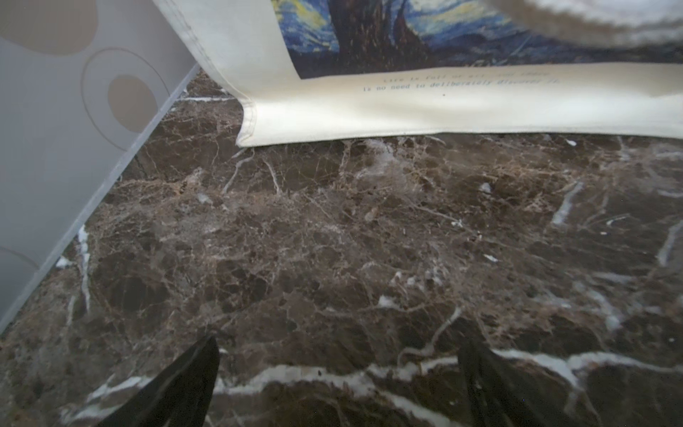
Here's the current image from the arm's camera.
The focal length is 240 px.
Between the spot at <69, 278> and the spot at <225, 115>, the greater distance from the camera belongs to the spot at <225, 115>.
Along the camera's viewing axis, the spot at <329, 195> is 17.6 centimetres out.
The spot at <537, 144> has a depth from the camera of 18.5 centimetres.
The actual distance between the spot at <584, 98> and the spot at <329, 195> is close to 20.1 centimetres.
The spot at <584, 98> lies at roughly 17.6 centimetres from the camera.
